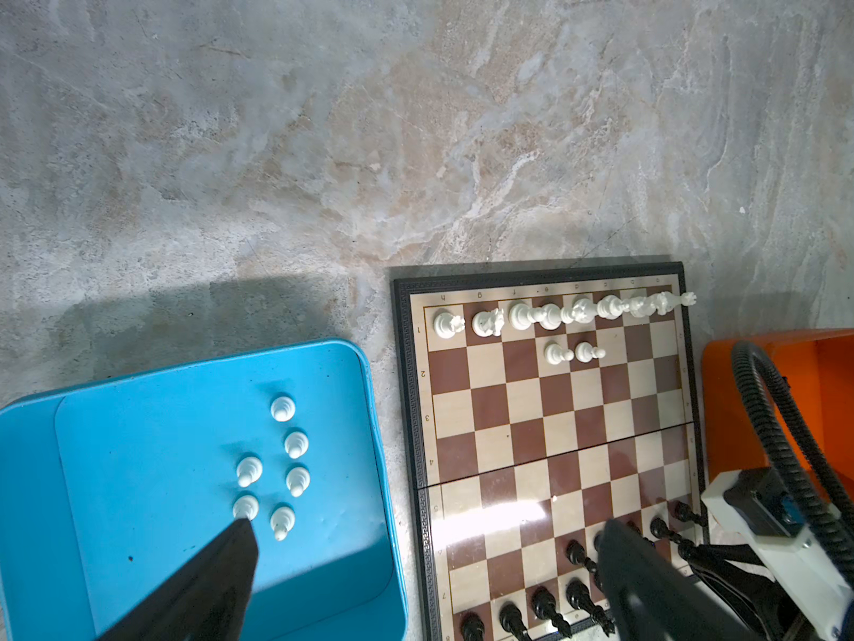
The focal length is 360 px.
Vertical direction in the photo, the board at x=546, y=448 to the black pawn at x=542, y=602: down.
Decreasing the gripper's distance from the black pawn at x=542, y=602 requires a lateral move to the right.
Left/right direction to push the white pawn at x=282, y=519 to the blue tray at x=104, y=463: left.
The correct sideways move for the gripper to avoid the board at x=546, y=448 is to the left.
